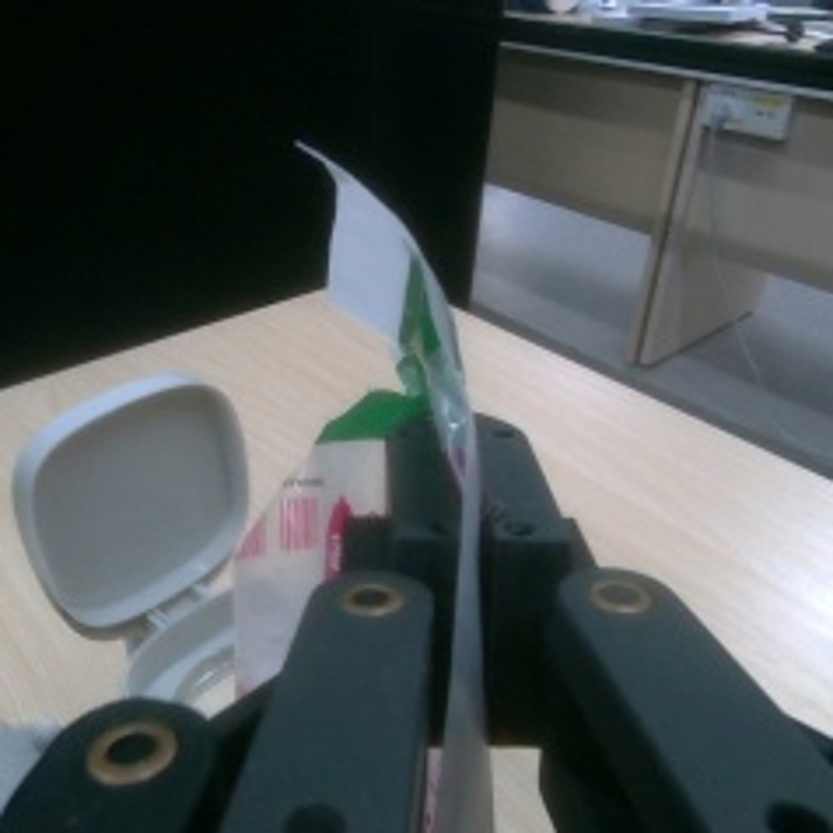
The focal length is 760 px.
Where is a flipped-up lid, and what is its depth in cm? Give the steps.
Location: (127, 481)
Endpoints: (33, 559), (237, 430)
Size in the image = √((237 − 33)² + (559 − 430)²) = 241 px
Actual size ≈ 7.4 cm
Distance = focal length × actual size / size in the image = 760 × 7.4 / 241 = 23.3 cm
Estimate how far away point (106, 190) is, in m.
0.902
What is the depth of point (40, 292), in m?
0.898
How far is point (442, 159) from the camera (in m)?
1.307
